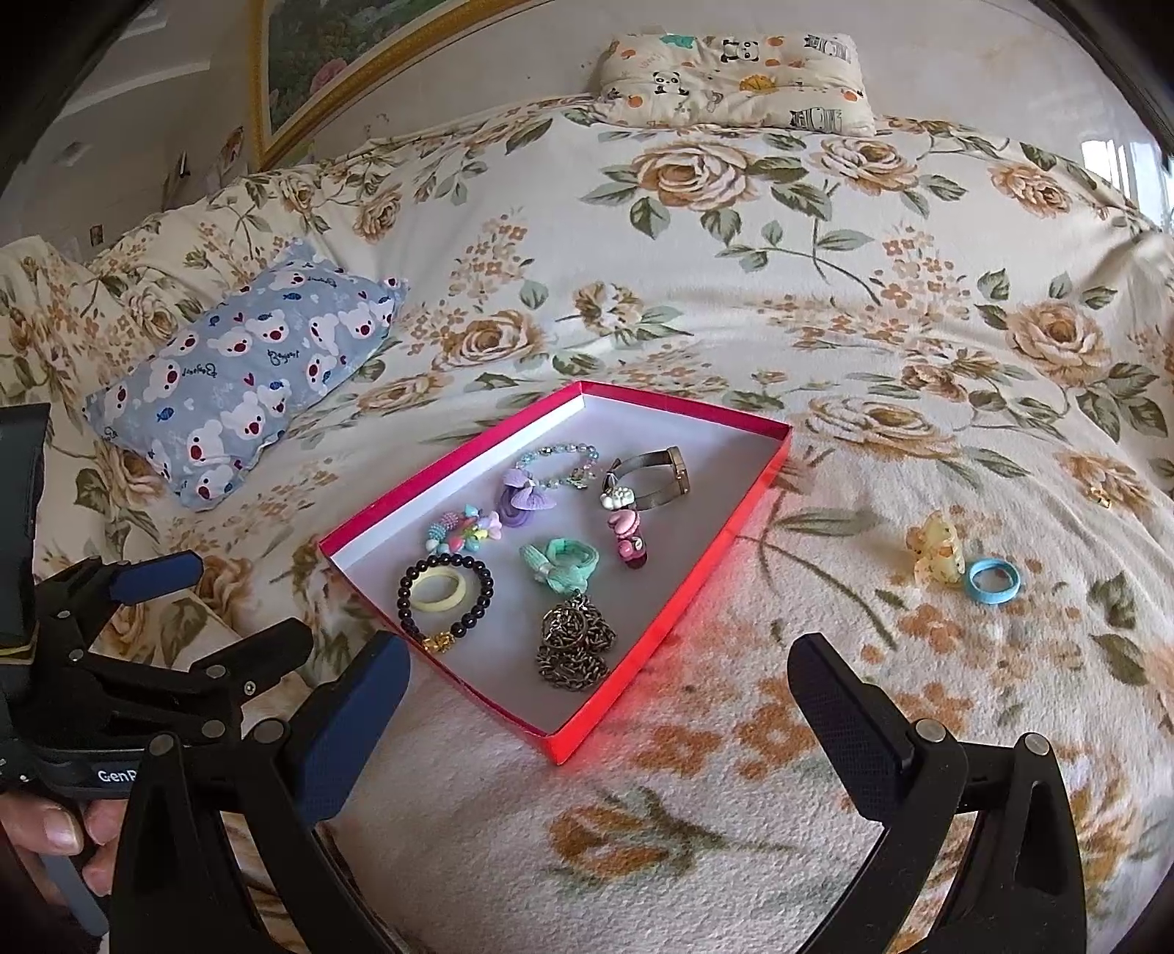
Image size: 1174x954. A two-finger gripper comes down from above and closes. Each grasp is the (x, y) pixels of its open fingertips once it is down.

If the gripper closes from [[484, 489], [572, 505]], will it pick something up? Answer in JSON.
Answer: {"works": false, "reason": "slips"}

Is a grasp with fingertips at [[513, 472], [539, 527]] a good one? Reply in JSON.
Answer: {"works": true}

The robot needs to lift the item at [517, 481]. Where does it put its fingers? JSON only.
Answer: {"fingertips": [[478, 504], [553, 473]]}

